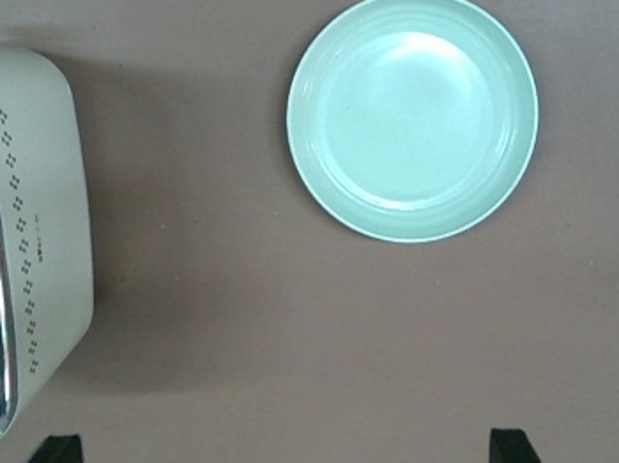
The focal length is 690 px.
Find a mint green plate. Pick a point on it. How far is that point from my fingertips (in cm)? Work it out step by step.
Where the fingertips would meet: pixel (291, 446), depth ≈ 16.4 cm
Mint green plate: pixel (412, 92), depth ≈ 55.4 cm
Ahead = object depth - fingertip depth = 55.4 - 16.4 = 39.0 cm
Right of the fingertips ≈ 7.4 cm
Down from the fingertips ≈ -13.9 cm
Straight-line distance = sqrt(ahead^2 + right^2 + down^2) = sqrt(39.0^2 + 7.4^2 + (-13.9)^2) = 42.1 cm
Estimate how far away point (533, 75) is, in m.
0.57
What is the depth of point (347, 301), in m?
0.59
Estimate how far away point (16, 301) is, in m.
0.41
